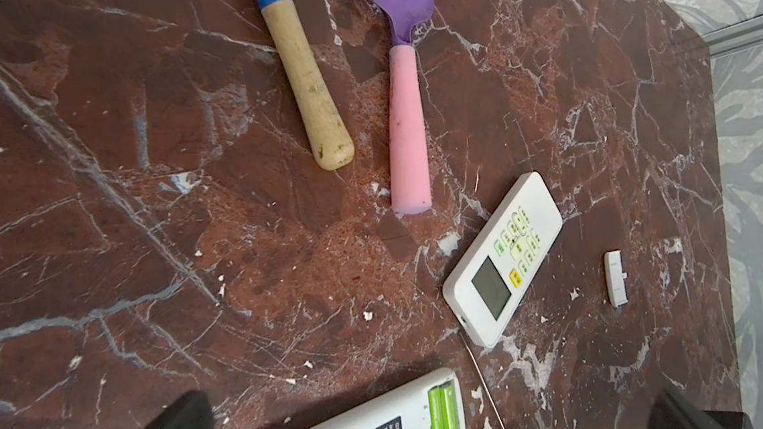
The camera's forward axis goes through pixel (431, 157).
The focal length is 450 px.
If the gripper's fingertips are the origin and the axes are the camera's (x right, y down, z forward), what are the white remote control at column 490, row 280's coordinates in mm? 42, 28, 223
